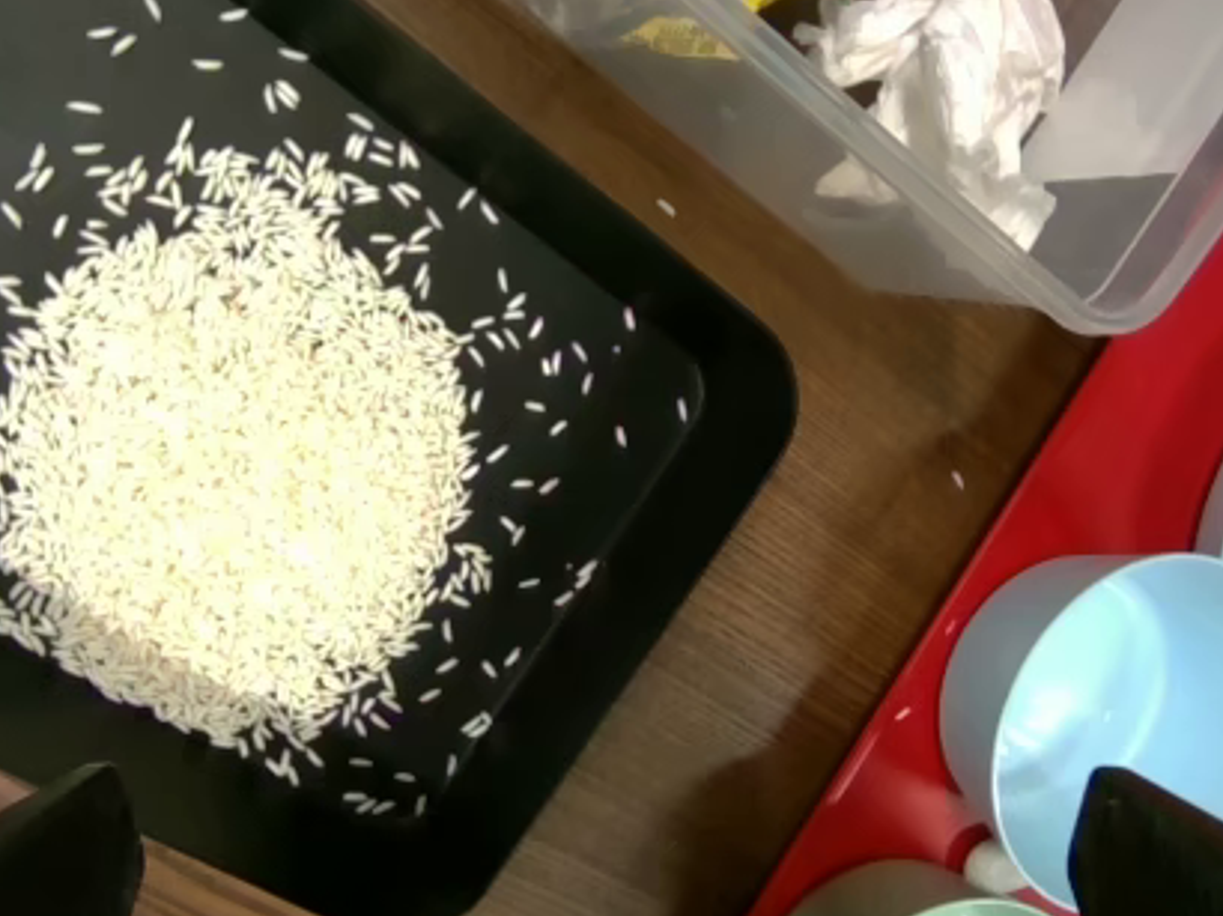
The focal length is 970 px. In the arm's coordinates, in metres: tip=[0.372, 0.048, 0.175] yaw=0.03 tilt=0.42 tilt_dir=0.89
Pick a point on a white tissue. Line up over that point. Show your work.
White tissue: at (953, 37)
Where the gripper would land: (427, 507)
Gap right in the picture: about 0.124 m
Gap up in the picture: about 0.120 m
Picture right, in the arm's axes = (cos(yaw), sin(yaw)) = (cos(0.03), sin(0.03)) = (1.000, 0.030)
Picture up, in the arm's axes = (-sin(yaw), cos(yaw)) = (-0.030, 1.000)
Move = gap right * picture right + gap up * picture up = 0.124 * (1.000, 0.030) + 0.120 * (-0.030, 1.000) = (0.120, 0.124) m
Goal = tip + move = (0.372, 0.048) + (0.120, 0.124) = (0.492, 0.172) m
Distance to move = sqrt(0.120^2 + 0.124^2) = 0.173 m
Lined up before the move (within 0.02 m)? 0.173 >= 0.02, so no
